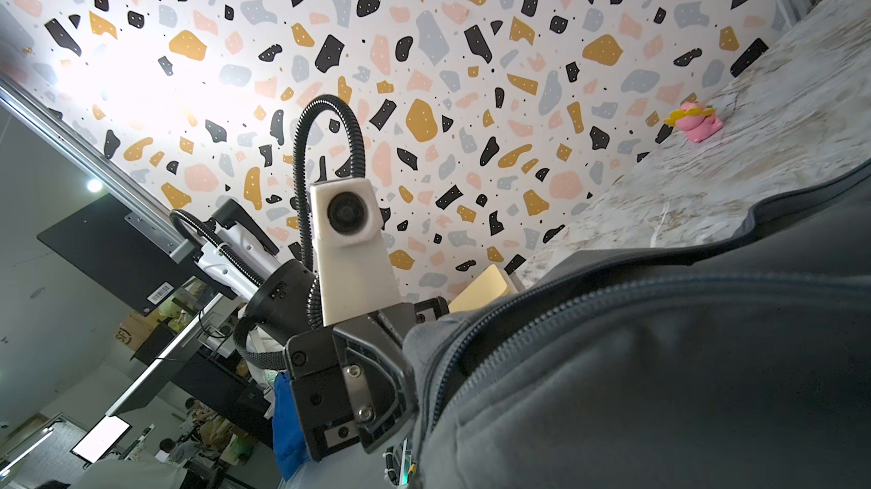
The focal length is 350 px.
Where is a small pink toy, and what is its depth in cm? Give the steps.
Position in the image: (693, 119)
Opposite edges: (680, 109), (714, 132)
Size in pixels = √((714 - 680)² + (132 - 109)²) = 41 px
Actual size ≈ 5.8 cm
Depth = focal length × actual size / size in pixels = 350 × 5.8 / 41 = 49.5 cm
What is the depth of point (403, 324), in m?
0.18
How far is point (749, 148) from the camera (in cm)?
40.7
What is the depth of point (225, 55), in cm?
59.9
